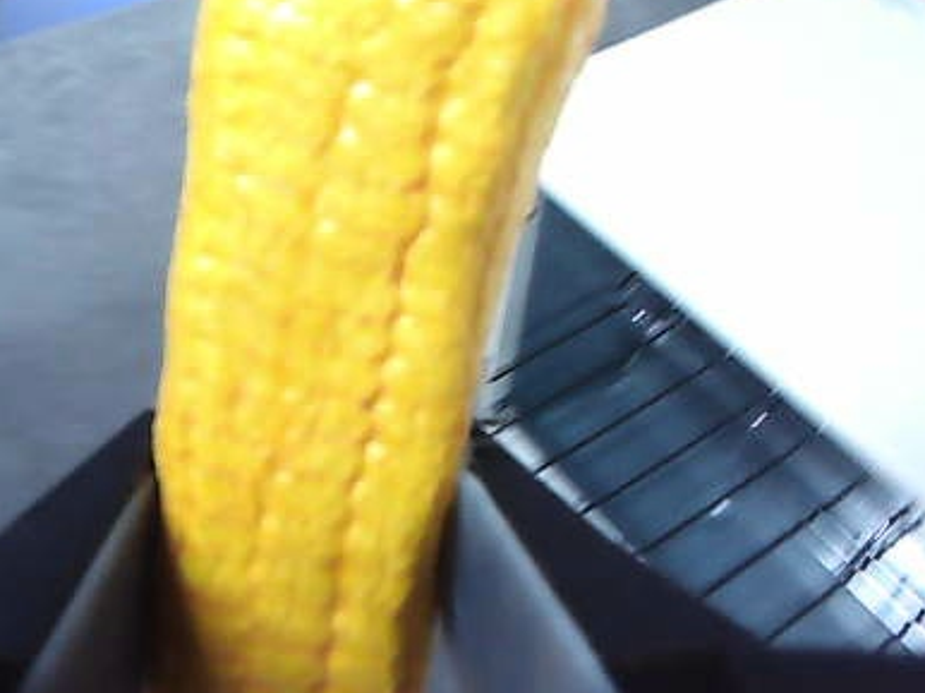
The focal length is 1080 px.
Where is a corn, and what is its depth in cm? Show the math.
Pixel: (372, 255)
Edges: (172, 253), (501, 290)
Apparent span = sqrt((501 - 172)**2 + (290 - 253)**2) = 331 px
Actual span ~ 3.0 cm
Distance = focal length * actual span / apparent span = 1080 * 3.0 / 331 = 9.8 cm
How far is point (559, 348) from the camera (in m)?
0.481
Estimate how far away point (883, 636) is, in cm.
42.6
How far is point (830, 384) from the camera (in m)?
0.297
